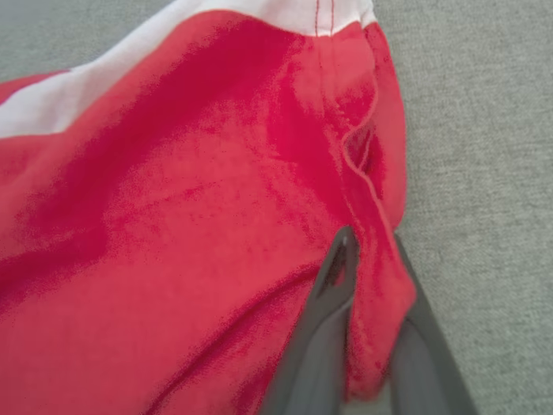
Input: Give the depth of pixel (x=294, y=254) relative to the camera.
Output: About 110 millimetres.
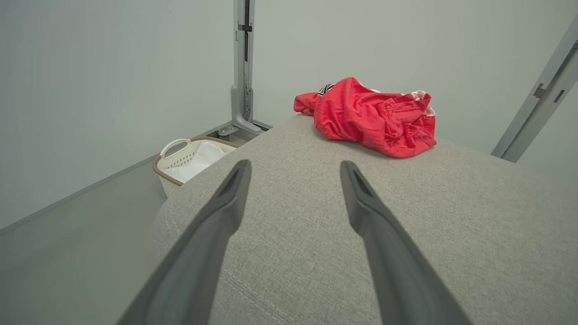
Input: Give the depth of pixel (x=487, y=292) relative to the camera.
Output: About 203 millimetres.
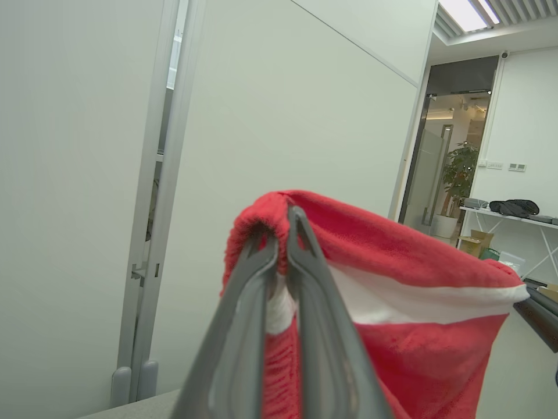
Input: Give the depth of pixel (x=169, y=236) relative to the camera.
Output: About 696 millimetres.
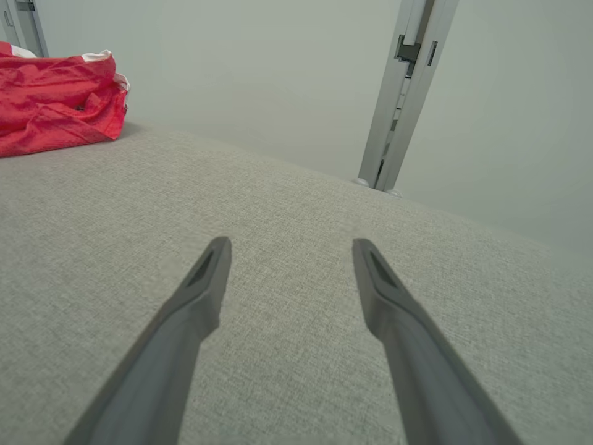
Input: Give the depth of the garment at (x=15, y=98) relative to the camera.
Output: About 305 millimetres.
